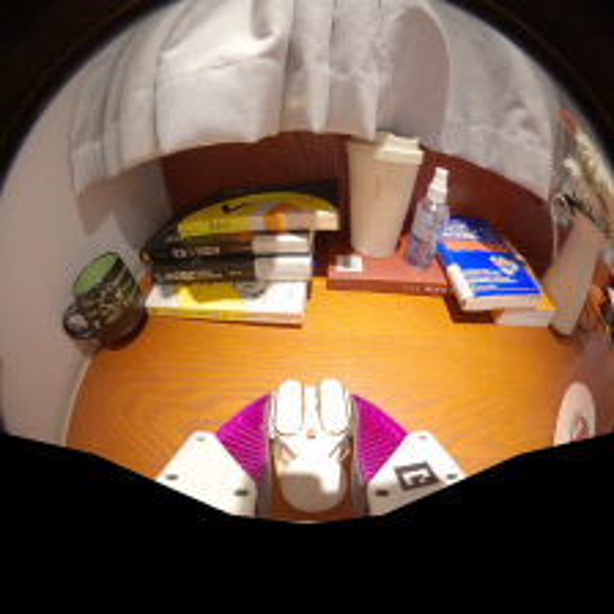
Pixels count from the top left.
### what is distance of pixel x=168, y=338 to the camera
(1) 10 in (2) 16 in
1

### Pixel x=472, y=256: how much farther than pixel x=489, y=434?
(1) 9 in (2) 19 in (3) 5 in (4) 39 in
3

### From the camera's viewpoint, is pixel x=179, y=470 closer in than pixel x=105, y=289?
(1) Yes (2) No
1

### How far do you reckon pixel x=168, y=338 is from pixel x=105, y=289?
(1) 4 in (2) 2 in
1

### If I'm looking through this camera, how far away is pixel x=472, y=445?
(1) 6 in (2) 13 in
1

### Estimate the distance between the camera and pixel x=300, y=119.
(1) 9 in (2) 4 in (3) 3 in (4) 6 in
4

